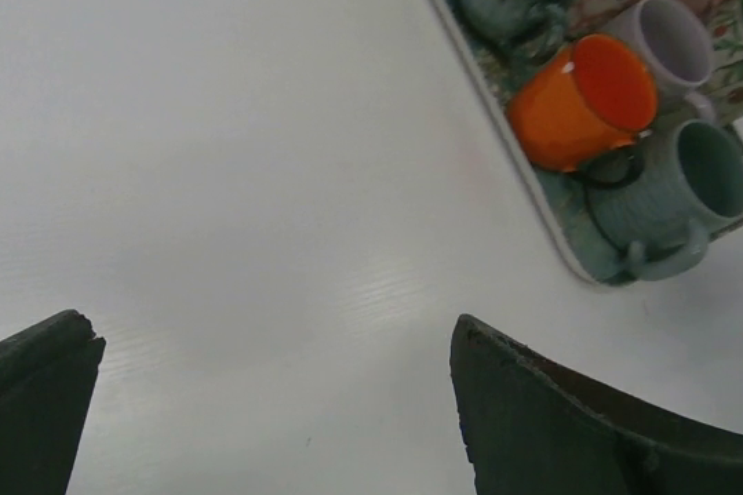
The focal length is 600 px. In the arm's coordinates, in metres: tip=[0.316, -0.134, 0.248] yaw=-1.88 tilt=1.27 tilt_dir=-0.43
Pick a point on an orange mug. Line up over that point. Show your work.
Orange mug: at (583, 105)
Where the gripper would land: (148, 415)
Error right in the picture ≈ 0.294 m
Error up in the picture ≈ 0.231 m
Picture right, in the arm's axes = (cos(yaw), sin(yaw)) = (cos(-1.88), sin(-1.88)) = (-0.304, -0.953)
Picture up, in the arm's axes = (-sin(yaw), cos(yaw)) = (0.953, -0.304)
Move = error right × picture right + error up × picture up = 0.294 × (-0.304, -0.953) + 0.231 × (0.953, -0.304) = (0.131, -0.350) m
New position = tip + move = (0.316, -0.134) + (0.131, -0.350) = (0.447, -0.484) m
Length of the move = √(0.131² + (-0.350)²) = 0.374 m
Already lined up (within 0.02 m)? 0.374 ≥ 0.02, so no
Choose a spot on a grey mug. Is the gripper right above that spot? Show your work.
Grey mug: at (688, 197)
Where the gripper would land: (148, 415)
Error right in the picture ≈ 0.387 m
Error up in the picture ≈ 0.170 m
Picture right, in the arm's axes = (cos(yaw), sin(yaw)) = (cos(-1.88), sin(-1.88)) = (-0.304, -0.953)
Picture up, in the arm's axes = (-sin(yaw), cos(yaw)) = (0.953, -0.304)
Move = error right × picture right + error up × picture up = 0.387 × (-0.304, -0.953) + 0.170 × (0.953, -0.304) = (0.044, -0.420) m
New position = tip + move = (0.316, -0.134) + (0.044, -0.420) = (0.360, -0.554) m
Length of the move = √(0.044² + (-0.420)²) = 0.422 m
Lined up (within 0.02 m)? 0.422 ≥ 0.02, so no
